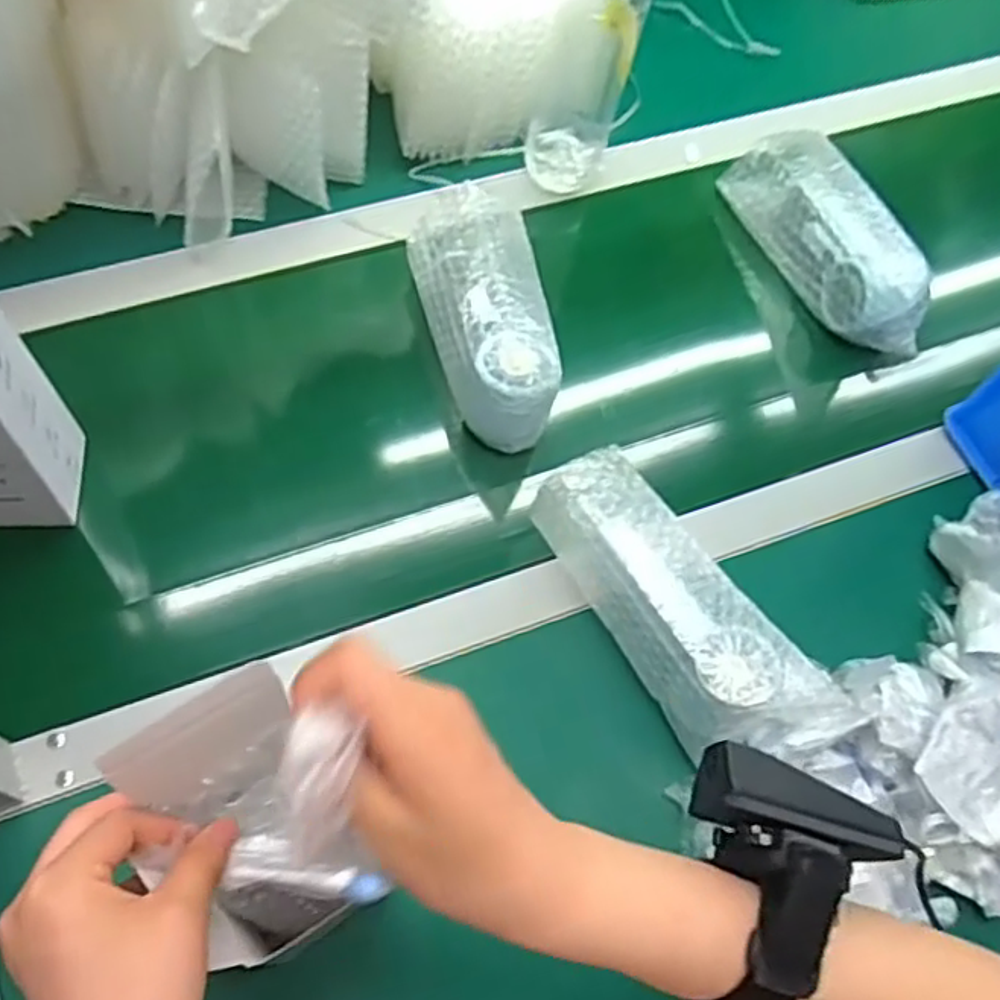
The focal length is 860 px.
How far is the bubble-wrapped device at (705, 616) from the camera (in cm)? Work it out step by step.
Endpoints: (549, 475), (810, 753)
True size: about 24.5 cm
Apparent size = sqrt((810 - 549)^2 + (753 - 475)^2) = 381 px
Depth = focal length * true size / apparent size = 860 * 24.5 / 381 = 55.3 cm
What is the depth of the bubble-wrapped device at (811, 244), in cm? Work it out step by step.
Endpoints: (757, 147), (915, 353)
True size: about 21.2 cm
Apparent size = sqrt((915 - 757)^2 + (353 - 147)^2) = 260 px
Depth = focal length * true size / apparent size = 860 * 21.2 / 260 = 70.1 cm
